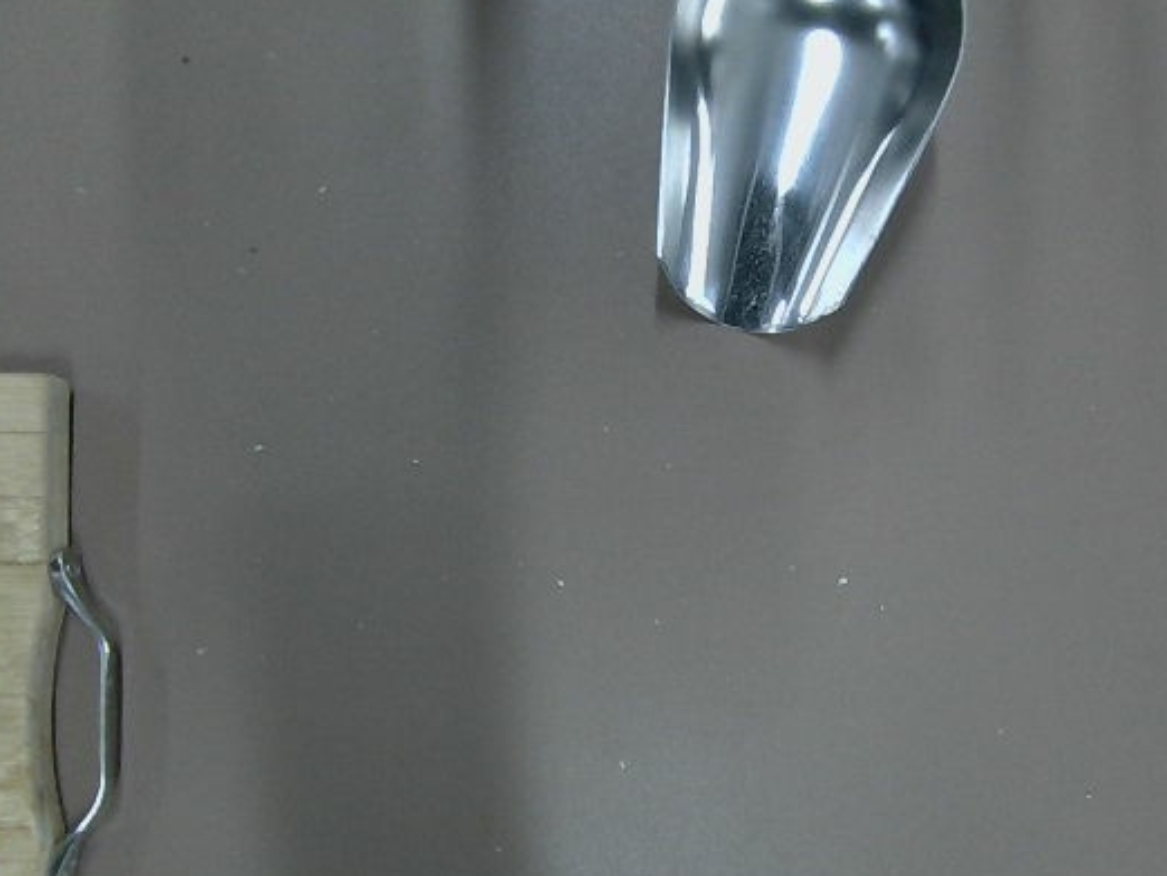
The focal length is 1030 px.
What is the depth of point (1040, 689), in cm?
38.1
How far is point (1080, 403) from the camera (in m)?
0.384
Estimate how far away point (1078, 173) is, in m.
0.386
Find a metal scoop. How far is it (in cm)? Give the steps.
Position in the image: (812, 68)
Opposite edges: (662, 135), (923, 148)
Apparent size = sqrt((923 - 662)^2 + (148 - 135)^2) = 261 px
Actual size: about 9.0 cm
Distance from the camera = focal length * actual size / apparent size = 1030 * 9.0 / 261 = 35.5 cm
